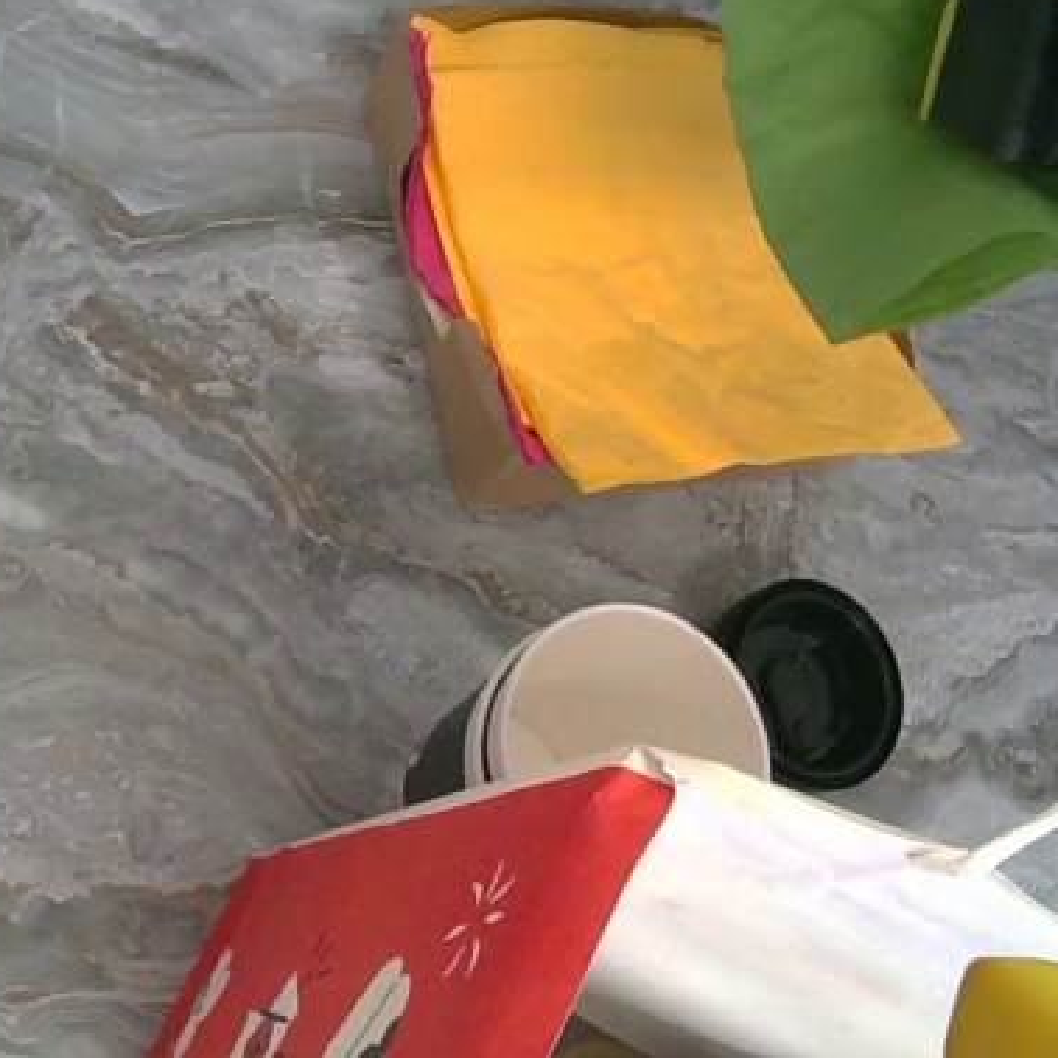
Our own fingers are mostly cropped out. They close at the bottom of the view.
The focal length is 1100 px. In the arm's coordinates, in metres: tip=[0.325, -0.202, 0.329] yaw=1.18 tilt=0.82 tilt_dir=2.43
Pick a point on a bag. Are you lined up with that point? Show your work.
Bag: at (365, 1034)
Going straight down, the gripper lands at: (98, 990)
Gap right in the picture: about 0.031 m
Gap up in the picture: about -0.005 m
Picture right, in the arm's axes = (cos(yaw), sin(yaw)) = (cos(1.18), sin(1.18)) = (0.381, 0.925)
Picture up, in the arm's axes = (-sin(yaw), cos(yaw)) = (-0.925, 0.381)
Move = gap right * picture right + gap up * picture up = 0.031 * (0.381, 0.925) + (-0.005) * (-0.925, 0.381) = (0.016, 0.027) m
New position = tip + move = (0.325, -0.202) + (0.016, 0.027) = (0.341, -0.175) m
Distance to move = sqrt(0.016^2 + 0.027^2) = 0.031 m
Lined up (within 0.02 m)? 0.031 >= 0.02, so no
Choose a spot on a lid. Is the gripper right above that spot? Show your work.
Lid: at (813, 684)
Going straight down, the gripper lands at: (98, 990)
Gap right in the picture: about 0.292 m
Gap up in the picture: about 0.128 m
Picture right, in the arm's axes = (cos(yaw), sin(yaw)) = (cos(1.18), sin(1.18)) = (0.381, 0.925)
Picture up, in the arm's axes = (-sin(yaw), cos(yaw)) = (-0.925, 0.381)
Move = gap right * picture right + gap up * picture up = 0.292 * (0.381, 0.925) + 0.128 * (-0.925, 0.381) = (-0.007, 0.319) m
New position = tip + move = (0.325, -0.202) + (-0.007, 0.319) = (0.318, 0.117) m
Distance to move = sqrt((-0.007)^2 + 0.319^2) = 0.319 m
Lined up (within 0.02 m)? 0.319 >= 0.02, so no
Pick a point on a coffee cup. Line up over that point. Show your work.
Coffee cup: at (617, 703)
Going straight down, the gripper lands at: (98, 990)
Gap right in the picture: about 0.134 m
Gap up in the picture: about 0.083 m
Picture right, in the arm's axes = (cos(yaw), sin(yaw)) = (cos(1.18), sin(1.18)) = (0.381, 0.925)
Picture up, in the arm's axes = (-sin(yaw), cos(yaw)) = (-0.925, 0.381)
Move = gap right * picture right + gap up * picture up = 0.134 * (0.381, 0.925) + 0.083 * (-0.925, 0.381) = (-0.026, 0.156) m
New position = tip + move = (0.325, -0.202) + (-0.026, 0.156) = (0.299, -0.046) m
Distance to move = sqrt((-0.026)^2 + 0.156^2) = 0.158 m
Already lined up (within 0.02 m)? 0.158 >= 0.02, so no
